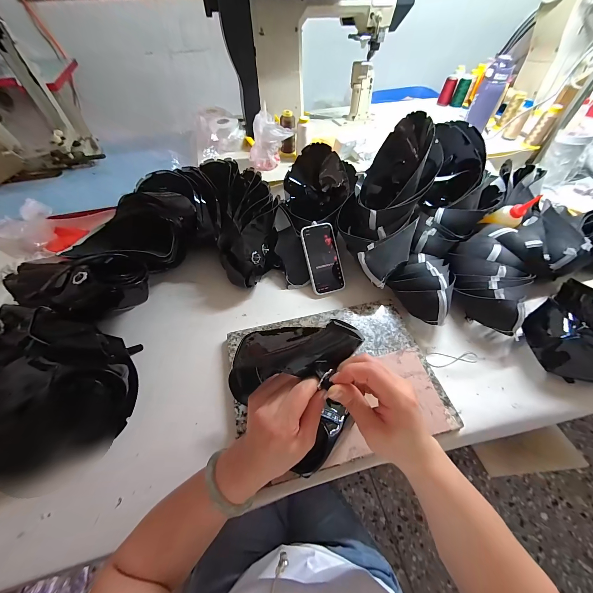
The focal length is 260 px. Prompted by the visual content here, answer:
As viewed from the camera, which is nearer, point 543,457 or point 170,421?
point 170,421

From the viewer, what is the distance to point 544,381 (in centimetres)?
50.3

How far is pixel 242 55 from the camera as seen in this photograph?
76.1 cm

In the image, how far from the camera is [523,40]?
1.229 m

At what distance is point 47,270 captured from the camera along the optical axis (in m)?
0.494

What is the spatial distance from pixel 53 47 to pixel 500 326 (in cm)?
290.8

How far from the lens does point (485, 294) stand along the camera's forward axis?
0.534 meters

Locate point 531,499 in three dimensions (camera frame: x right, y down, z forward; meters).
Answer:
(0.878, 0.758, 0.958)

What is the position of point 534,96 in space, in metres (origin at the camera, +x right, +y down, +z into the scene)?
(0.980, -0.825, 1.058)

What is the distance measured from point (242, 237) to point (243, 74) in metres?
0.603

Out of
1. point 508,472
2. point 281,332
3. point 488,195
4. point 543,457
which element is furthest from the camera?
point 508,472

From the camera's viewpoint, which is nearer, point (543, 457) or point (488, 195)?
point (488, 195)

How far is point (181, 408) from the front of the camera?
1.546ft

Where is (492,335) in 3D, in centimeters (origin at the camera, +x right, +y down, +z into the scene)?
(43.5, 8.7, 57.0)

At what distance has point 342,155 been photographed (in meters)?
0.828

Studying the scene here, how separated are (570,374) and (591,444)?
102.5cm

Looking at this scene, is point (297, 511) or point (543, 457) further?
point (543, 457)

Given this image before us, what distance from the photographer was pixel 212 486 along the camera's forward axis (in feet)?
0.902

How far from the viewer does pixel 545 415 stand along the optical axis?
1.513 feet

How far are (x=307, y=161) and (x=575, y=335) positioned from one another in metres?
0.674

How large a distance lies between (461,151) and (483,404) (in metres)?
0.567

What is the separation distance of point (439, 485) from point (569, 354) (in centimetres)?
45.6

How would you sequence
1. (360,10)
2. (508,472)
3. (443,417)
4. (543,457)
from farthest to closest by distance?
(508,472) → (543,457) → (360,10) → (443,417)
